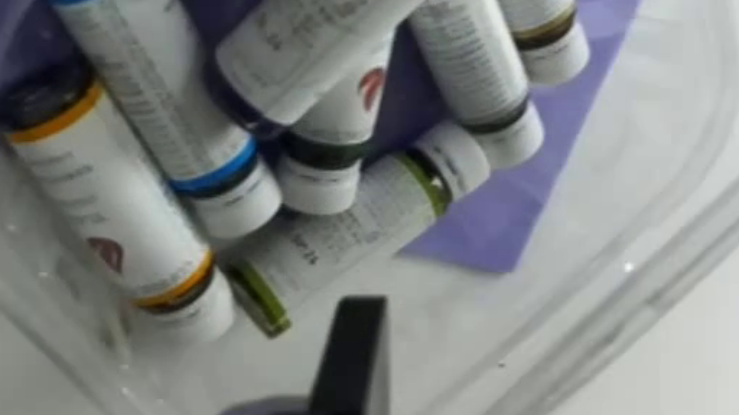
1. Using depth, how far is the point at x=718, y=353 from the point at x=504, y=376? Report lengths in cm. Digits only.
12.1
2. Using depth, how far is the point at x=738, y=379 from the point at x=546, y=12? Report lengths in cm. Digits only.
24.6
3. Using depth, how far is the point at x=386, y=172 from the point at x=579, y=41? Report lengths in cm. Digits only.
6.9
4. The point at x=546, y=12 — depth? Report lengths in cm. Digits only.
29.0
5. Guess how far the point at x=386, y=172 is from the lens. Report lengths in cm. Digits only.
29.6
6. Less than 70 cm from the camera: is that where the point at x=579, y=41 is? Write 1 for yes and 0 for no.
1
